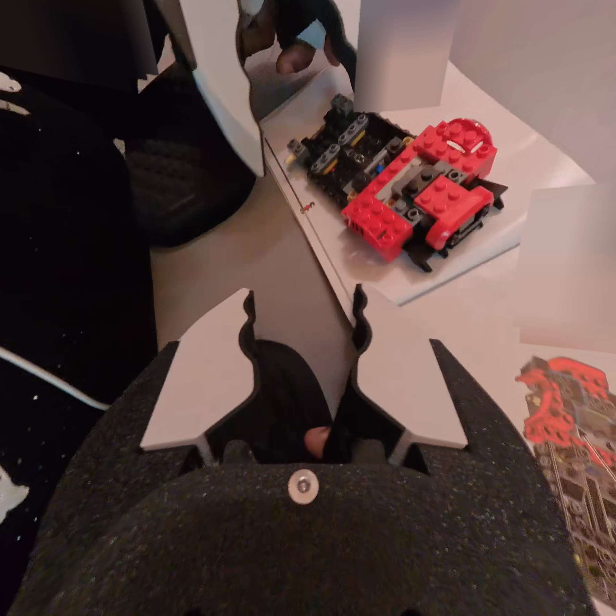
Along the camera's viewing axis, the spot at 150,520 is 45 millimeters out.
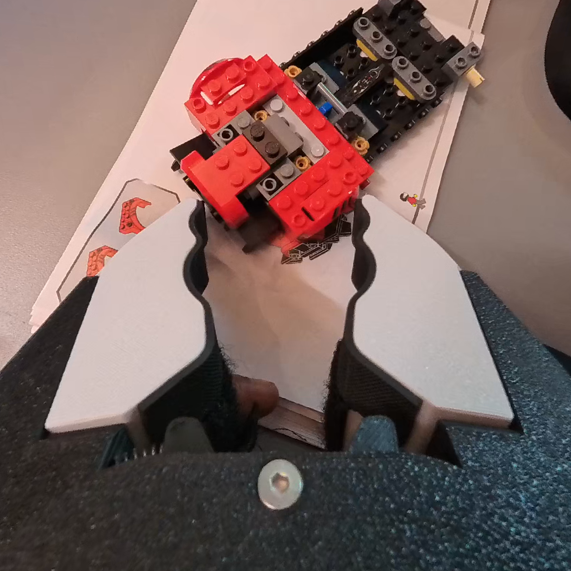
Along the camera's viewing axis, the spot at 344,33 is 148 millimeters out.
